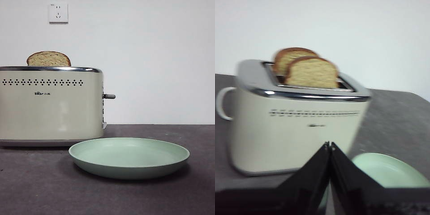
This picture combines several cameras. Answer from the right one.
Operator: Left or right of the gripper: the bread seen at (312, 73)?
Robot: left
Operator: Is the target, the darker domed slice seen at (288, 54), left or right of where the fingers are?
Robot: left
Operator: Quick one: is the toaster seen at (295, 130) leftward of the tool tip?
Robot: yes
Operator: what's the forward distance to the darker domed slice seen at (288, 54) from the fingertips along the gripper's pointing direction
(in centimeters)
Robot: 28.2 centimeters
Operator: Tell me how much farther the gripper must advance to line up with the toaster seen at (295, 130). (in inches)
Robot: 7.6 inches
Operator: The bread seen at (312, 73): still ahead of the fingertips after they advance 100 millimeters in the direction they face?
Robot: yes
